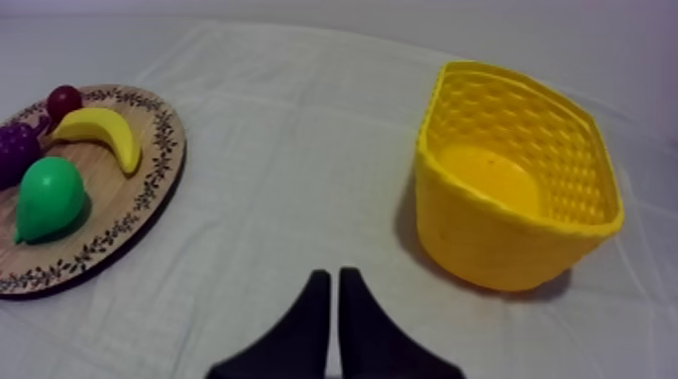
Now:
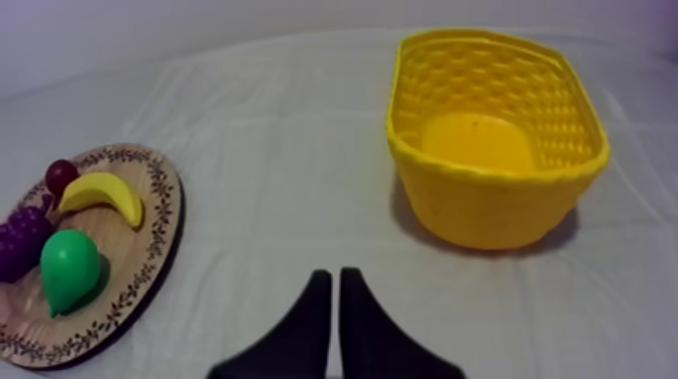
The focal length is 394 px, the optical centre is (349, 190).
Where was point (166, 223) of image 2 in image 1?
[162, 178]
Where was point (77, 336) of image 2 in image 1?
[38, 269]
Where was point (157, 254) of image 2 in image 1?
[144, 207]
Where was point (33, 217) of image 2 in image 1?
[25, 135]
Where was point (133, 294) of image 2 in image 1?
[109, 242]
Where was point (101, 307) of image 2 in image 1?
[71, 247]
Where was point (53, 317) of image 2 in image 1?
[18, 243]
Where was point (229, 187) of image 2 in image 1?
[234, 160]
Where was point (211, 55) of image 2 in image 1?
[244, 27]
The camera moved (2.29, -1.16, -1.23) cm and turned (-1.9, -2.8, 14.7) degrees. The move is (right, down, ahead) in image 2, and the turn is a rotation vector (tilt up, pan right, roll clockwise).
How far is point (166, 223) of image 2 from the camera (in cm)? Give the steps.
Match in image 1: (162, 178)
Lens distortion: too large to triangulate
Depth by eye: about 34.4 cm
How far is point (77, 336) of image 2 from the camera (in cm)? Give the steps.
Match in image 1: (38, 269)
Lens distortion: too large to triangulate
Depth by eye: about 26.6 cm
